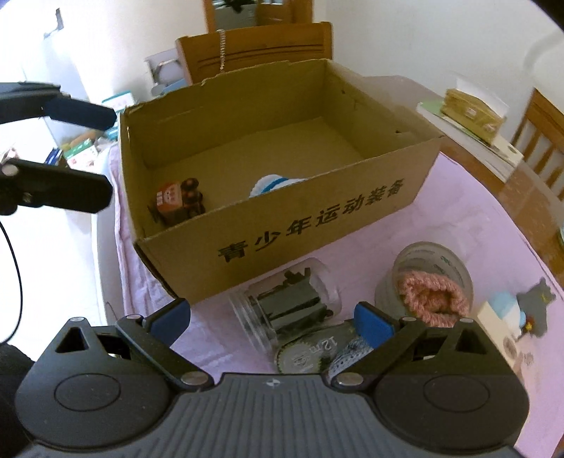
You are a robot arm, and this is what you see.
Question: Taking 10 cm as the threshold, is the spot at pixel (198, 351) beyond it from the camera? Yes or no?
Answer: Yes

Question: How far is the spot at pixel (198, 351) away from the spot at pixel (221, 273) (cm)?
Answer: 7.2 cm

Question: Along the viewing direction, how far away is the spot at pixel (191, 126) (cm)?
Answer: 31.8 cm

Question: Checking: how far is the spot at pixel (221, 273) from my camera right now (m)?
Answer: 0.215 m

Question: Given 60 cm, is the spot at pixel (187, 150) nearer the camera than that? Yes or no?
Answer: Yes

